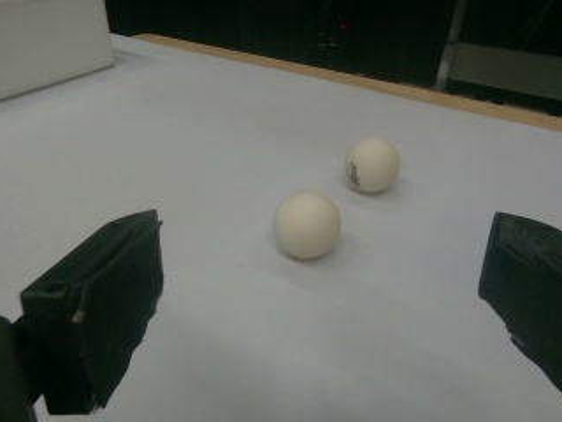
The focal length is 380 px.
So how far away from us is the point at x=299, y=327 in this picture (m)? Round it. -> Depth: 0.20 m.
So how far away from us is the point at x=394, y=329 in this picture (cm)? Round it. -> Its depth is about 20 cm.
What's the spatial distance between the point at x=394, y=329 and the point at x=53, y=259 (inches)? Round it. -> Around 8 in, point to point.
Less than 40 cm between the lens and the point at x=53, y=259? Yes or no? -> Yes.
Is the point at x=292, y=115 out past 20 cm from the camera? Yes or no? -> Yes.
